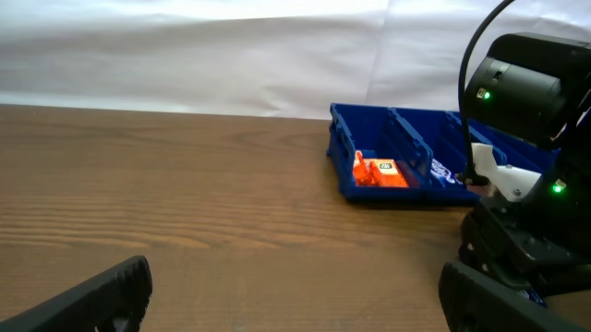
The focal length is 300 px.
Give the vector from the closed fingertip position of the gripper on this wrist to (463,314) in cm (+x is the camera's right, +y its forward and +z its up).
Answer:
(4.5, -1.9, -0.3)

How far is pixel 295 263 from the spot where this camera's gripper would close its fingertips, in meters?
0.219

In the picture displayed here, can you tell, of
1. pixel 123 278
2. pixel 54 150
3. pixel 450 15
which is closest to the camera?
pixel 123 278

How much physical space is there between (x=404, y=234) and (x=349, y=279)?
0.336 ft

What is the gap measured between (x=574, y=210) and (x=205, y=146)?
449mm

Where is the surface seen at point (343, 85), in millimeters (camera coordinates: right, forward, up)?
(107, 581, 159)

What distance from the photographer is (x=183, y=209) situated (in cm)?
36.2

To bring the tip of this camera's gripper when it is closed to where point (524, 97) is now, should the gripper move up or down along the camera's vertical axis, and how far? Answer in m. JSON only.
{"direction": "up", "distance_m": 0.082}

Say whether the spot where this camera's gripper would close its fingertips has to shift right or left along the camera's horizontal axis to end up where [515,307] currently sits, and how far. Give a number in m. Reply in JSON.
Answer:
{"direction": "right", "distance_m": 0.049}

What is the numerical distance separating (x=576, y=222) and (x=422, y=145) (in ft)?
0.620

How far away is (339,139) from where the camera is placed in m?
0.425

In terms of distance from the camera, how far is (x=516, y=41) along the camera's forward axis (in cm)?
20.0

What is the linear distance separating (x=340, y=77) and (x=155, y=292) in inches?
18.51

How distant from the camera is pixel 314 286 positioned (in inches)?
11.25

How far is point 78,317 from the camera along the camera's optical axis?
70 millimetres

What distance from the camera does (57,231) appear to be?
1.045 ft

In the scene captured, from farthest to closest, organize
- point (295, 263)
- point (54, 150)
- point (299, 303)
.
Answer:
point (54, 150), point (295, 263), point (299, 303)

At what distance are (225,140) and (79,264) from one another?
28.6 cm

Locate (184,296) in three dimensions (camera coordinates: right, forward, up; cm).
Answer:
(-9.4, 26.6, -11.6)

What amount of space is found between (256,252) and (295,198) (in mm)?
103

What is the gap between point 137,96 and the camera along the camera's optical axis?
575mm

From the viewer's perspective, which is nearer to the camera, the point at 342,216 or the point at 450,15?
the point at 342,216

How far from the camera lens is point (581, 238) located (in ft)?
0.668

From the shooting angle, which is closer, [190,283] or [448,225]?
[190,283]

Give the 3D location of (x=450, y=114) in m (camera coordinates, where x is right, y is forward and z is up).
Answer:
(0.257, 0.475, 0.083)

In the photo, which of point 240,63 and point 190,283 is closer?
point 190,283

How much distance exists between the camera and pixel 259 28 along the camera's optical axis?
52.2cm
